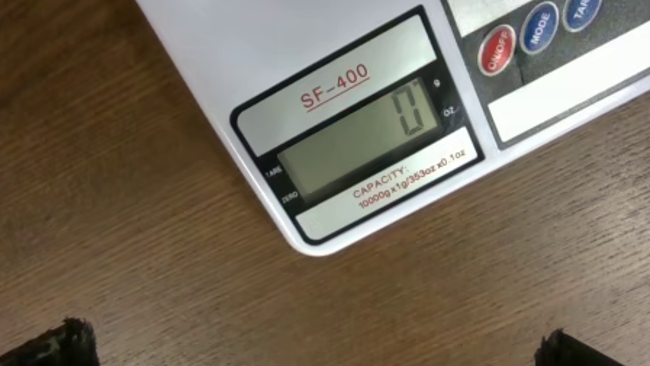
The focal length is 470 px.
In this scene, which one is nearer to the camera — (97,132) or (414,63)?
(414,63)

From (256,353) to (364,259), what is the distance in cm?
6.1

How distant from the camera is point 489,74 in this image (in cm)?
15.2

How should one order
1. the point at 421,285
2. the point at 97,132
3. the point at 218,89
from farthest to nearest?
1. the point at 421,285
2. the point at 97,132
3. the point at 218,89

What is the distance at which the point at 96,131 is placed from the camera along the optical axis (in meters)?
0.17

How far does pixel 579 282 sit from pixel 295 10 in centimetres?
15.5

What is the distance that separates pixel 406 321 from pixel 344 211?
2.48 inches

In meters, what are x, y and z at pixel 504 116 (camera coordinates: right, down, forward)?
(0.060, -0.022, 0.157)

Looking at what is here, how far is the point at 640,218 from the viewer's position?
0.19 m

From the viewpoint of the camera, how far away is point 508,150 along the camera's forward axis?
16.1 cm

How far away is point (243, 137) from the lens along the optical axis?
150 millimetres

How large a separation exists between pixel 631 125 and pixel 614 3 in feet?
0.17

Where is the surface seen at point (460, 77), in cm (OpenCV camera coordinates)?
(4.4, -3.4, 15.1)

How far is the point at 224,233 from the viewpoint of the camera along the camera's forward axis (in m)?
0.18

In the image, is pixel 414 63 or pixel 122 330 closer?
pixel 414 63

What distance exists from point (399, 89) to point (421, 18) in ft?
0.07

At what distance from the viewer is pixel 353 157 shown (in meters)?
0.16

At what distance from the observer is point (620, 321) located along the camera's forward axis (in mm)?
198

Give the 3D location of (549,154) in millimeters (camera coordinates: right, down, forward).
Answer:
(85, -11, 178)

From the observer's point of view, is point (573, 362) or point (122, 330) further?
point (122, 330)

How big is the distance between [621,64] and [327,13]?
0.10 metres

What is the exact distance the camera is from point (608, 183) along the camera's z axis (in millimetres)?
182

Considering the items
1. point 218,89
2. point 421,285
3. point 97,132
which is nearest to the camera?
point 218,89
